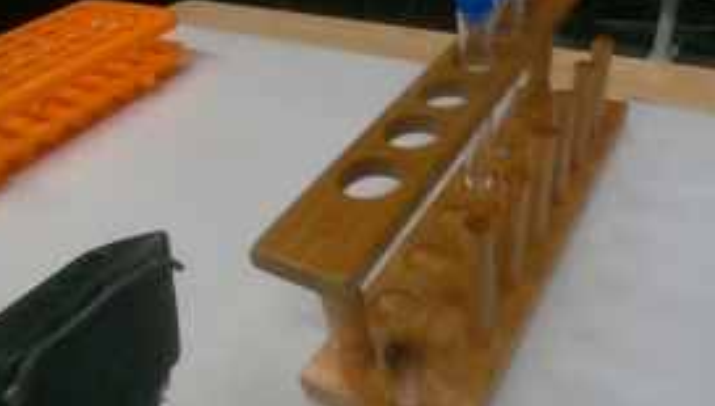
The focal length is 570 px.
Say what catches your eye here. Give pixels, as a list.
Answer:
- wooden rack (457, 234)

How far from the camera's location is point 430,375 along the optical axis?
208 mm

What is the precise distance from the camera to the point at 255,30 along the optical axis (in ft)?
1.97

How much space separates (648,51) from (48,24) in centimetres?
166.3

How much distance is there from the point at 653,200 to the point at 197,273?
23.5cm

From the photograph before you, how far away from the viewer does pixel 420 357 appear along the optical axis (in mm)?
215

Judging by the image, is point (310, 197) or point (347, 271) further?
point (310, 197)

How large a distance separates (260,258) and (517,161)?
175 millimetres

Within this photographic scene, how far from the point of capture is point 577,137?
0.889 ft

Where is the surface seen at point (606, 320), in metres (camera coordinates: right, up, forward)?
(0.104, -0.049, 0.230)

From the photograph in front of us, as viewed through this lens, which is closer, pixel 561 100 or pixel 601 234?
pixel 561 100

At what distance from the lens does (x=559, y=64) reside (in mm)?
443

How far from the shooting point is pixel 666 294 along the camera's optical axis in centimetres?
23.5

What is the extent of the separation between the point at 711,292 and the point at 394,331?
0.14 metres

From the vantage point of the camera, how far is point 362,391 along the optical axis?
8.18 inches

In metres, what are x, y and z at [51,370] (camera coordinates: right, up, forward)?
(-0.032, -0.018, 0.062)

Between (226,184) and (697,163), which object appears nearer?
(697,163)

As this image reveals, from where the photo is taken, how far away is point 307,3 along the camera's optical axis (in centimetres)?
165.8
